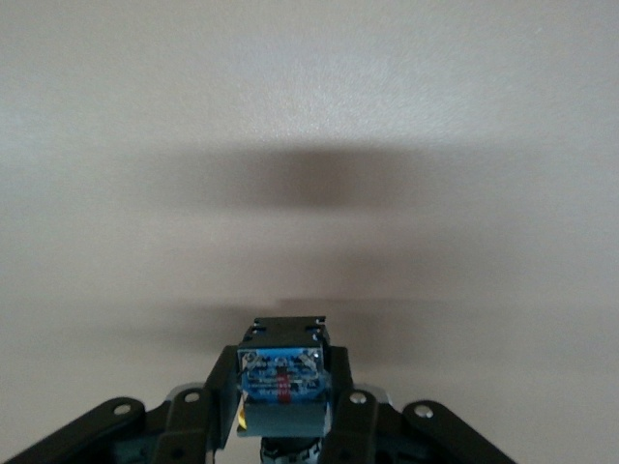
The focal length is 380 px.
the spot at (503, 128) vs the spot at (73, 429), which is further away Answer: The spot at (503, 128)
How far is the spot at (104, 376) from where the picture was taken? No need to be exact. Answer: ~22 cm
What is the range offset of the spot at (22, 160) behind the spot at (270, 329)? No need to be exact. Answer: ~4 cm
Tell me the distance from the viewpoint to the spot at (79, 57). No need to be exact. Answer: ~18 cm
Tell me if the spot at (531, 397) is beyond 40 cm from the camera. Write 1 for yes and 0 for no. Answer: 0
